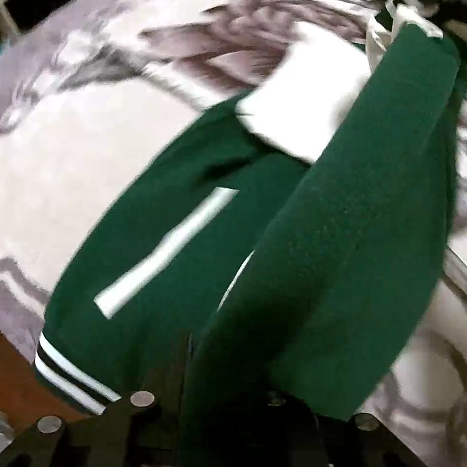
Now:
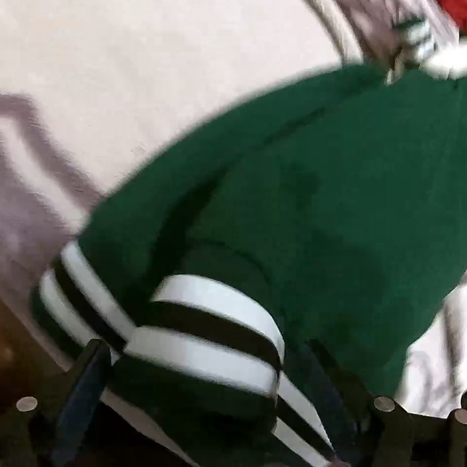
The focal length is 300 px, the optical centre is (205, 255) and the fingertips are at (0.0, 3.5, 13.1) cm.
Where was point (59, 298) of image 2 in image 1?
[47, 369]
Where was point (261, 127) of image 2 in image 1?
[118, 220]
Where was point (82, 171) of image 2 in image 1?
[43, 288]
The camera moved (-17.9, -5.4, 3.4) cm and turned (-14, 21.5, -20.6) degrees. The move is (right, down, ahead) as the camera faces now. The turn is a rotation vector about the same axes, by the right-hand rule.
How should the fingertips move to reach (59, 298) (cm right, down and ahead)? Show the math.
In image 1: (47, 369)
Lens distortion: too large to triangulate
Estimated depth ≈ 14.5 cm
Right of the camera ≈ -7.7 cm
Down from the camera ≈ 2.3 cm
Offset = (right, down, depth) - fingertips = (-7.7, 2.3, 14.5) - (0.0, 3.5, 13.1) = (-7.7, -1.2, 1.4) cm
Between the fingers? no
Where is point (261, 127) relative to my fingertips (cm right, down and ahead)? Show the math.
In image 1: (118, 220)
Lens distortion: significant, but it mostly cancels in the depth
Corrected for the turn = (118, 220) rotated by (14, -21.5, 20.6) degrees = (2, 64)
Parallax in x = 2 - 261 = -259 px
Pixels from centre = 2 - 205 = -203 px
Depth = (focal length × move right - pixels from centre × move ahead) / parallax = (300 × (-17.9) - (-203) × 3.4) / (-259) = (-5370 - (-690.2)) / (-259) = -4679.8 / (-259) = 18.1 cm
Right of the camera ≈ 3.6 cm
Down from the camera ≈ -8.4 cm
Offset = (right, down, depth) - fingertips = (3.6, -8.4, 18.1) - (0.0, 3.5, 13.1) = (3.6, -11.9, 5.0) cm
Between the fingers? no
